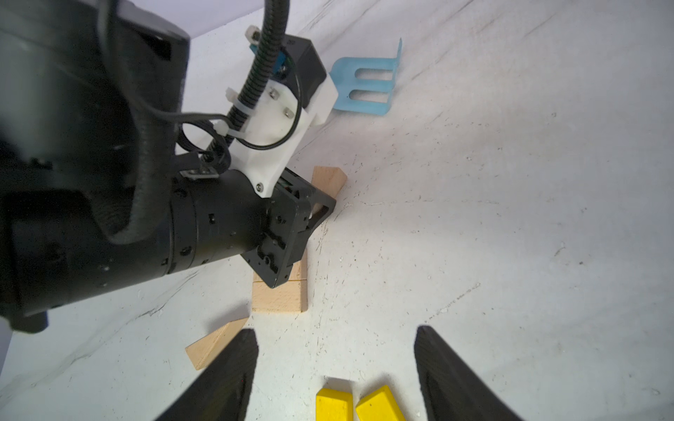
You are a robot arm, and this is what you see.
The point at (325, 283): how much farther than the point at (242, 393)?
about 16.7 centimetres
